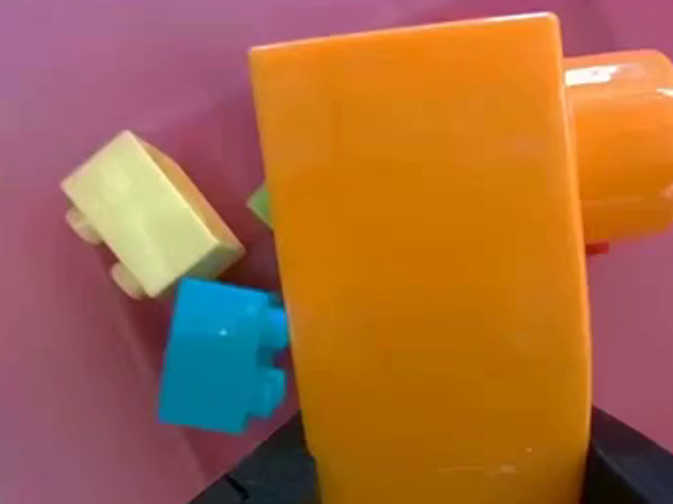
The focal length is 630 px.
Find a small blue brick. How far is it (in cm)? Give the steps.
Position in the image: (222, 355)
Opposite edges: (216, 430), (239, 285)
Size in the image = sqrt((239 - 216)^2 + (430 - 285)^2) = 147 px
Physical size ≈ 3.2 cm
Distance from the camera = focal length * physical size / size in the image = 630 * 3.2 / 147 = 13.7 cm
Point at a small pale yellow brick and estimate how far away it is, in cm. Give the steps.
Position in the image: (150, 206)
Opposite edges: (93, 156), (188, 274)
Size in the image = sqrt((188 - 93)^2 + (274 - 156)^2) = 151 px
Physical size ≈ 3.3 cm
Distance from the camera = focal length * physical size / size in the image = 630 * 3.3 / 151 = 13.8 cm
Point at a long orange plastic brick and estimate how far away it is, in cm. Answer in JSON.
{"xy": [439, 307], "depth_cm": 7.7}
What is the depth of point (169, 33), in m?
0.168
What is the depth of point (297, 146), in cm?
7.5
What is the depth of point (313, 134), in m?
0.075
